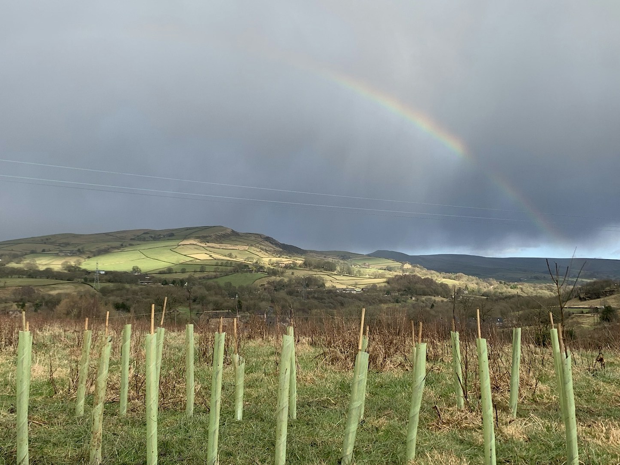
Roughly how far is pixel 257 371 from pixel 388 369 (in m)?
2.75

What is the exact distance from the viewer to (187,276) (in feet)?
218

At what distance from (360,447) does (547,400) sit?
388 centimetres

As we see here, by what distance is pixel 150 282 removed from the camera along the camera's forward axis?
206ft

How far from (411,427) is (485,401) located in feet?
2.62

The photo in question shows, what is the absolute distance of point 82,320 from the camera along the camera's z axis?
18.7 metres

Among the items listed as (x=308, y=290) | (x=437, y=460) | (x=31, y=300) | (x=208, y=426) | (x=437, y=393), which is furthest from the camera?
(x=308, y=290)

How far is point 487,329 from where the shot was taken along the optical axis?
12.6 meters

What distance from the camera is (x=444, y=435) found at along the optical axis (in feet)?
16.8

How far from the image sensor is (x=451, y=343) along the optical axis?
38.4 ft

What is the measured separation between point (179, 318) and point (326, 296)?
3292cm

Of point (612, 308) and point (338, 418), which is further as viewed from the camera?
point (612, 308)

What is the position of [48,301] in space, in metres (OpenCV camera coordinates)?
(-30.70, 8.16, 47.59)

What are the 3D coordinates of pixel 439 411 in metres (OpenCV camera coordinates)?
(1.61, 2.27, 5.53)

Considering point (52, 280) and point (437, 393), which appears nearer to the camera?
point (437, 393)

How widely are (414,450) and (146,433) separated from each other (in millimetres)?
2734

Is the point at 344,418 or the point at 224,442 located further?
the point at 344,418

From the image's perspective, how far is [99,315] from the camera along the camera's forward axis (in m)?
27.9

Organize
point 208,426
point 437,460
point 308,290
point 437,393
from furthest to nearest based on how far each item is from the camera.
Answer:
point 308,290, point 437,393, point 208,426, point 437,460

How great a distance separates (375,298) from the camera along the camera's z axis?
58878mm

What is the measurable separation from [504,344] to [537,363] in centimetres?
405

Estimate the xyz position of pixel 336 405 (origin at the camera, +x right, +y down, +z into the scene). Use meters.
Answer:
(0.38, 2.62, 6.47)

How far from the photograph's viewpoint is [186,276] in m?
67.0
